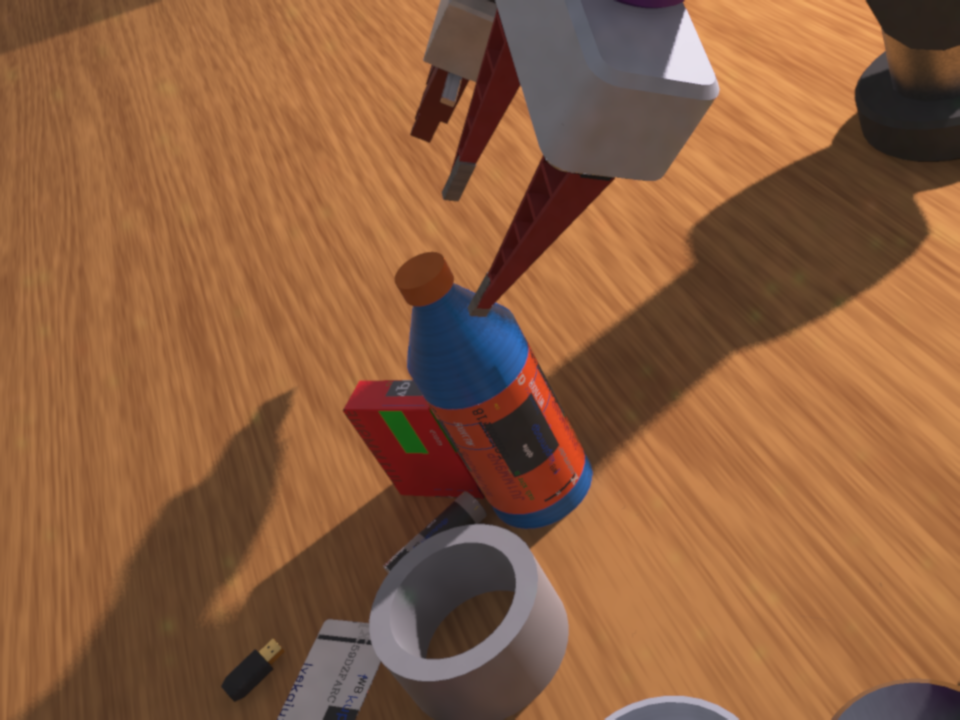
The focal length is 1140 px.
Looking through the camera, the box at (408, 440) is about 72.0 centimetres away.
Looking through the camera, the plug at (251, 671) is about 70.1 centimetres away.
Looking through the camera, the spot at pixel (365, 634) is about 69.7 centimetres away.
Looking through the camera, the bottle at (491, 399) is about 63.4 centimetres away.
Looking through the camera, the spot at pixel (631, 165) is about 41.4 centimetres away.
